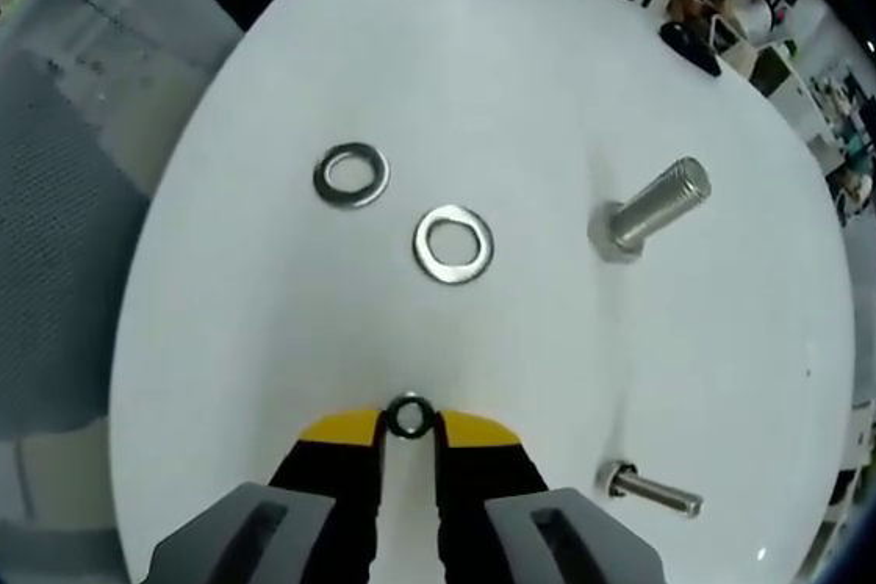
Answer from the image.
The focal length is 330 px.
Q: If the small washer located at x=332, y=196 shifted slightly left in the frame, would the horizontal distance between the small washer located at x=332, y=196 and the silver metal bolt located at x=621, y=227 shrink?
Options: no | yes
A: no
Q: Measuring how far the small washer located at x=332, y=196 is from the silver metal bolt located at x=621, y=227, with the tape's end hooked on the small washer located at x=332, y=196, which way does the tape run across the photo: right or left?
Options: right | left
A: right
